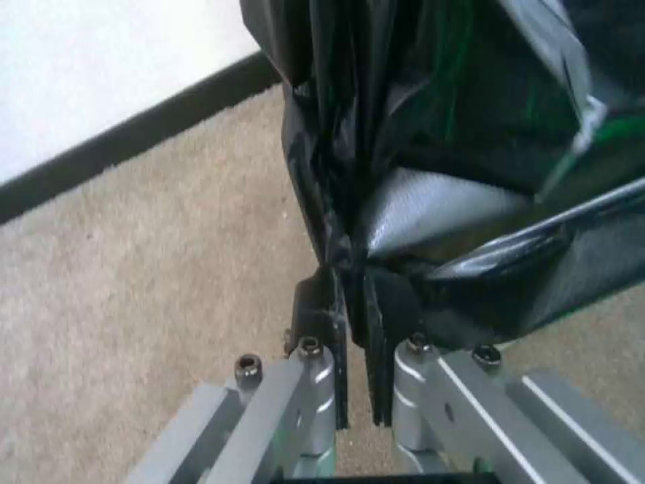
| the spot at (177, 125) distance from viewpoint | 547 mm |
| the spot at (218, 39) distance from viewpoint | 508 mm |
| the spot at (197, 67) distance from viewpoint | 525 mm |
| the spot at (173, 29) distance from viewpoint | 479 mm |
